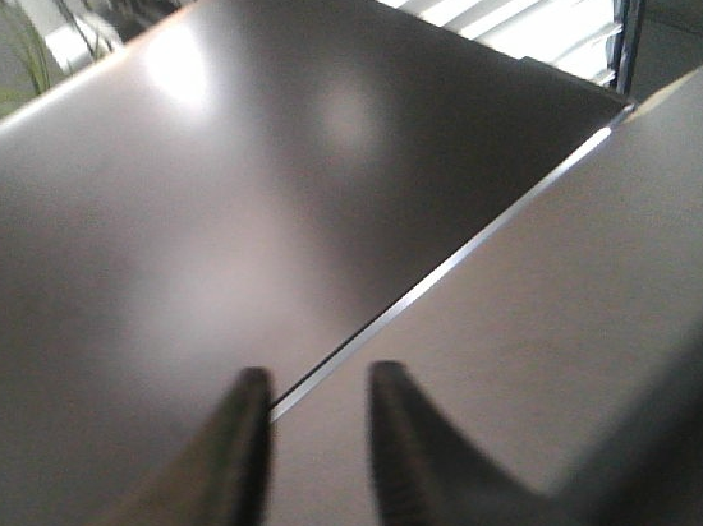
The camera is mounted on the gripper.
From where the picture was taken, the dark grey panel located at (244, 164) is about 0.617m away.
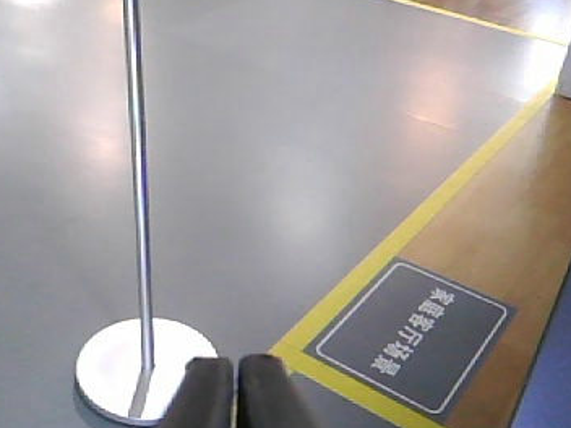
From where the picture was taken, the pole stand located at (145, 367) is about 1.486m away.
